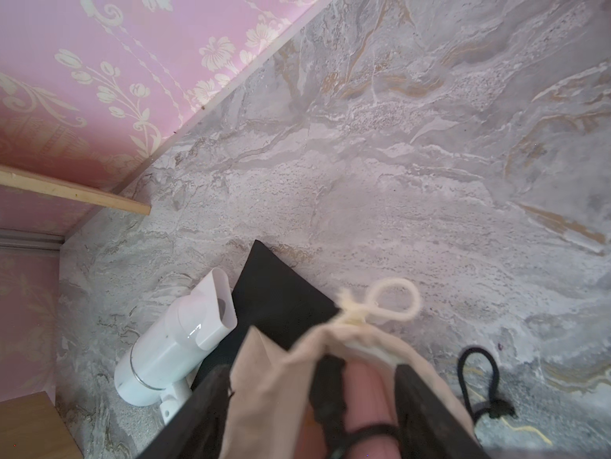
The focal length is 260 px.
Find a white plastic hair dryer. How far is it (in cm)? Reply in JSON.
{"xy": [183, 335], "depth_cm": 25.7}
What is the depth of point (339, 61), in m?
0.287
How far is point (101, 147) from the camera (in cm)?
44.3
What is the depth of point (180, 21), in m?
0.315
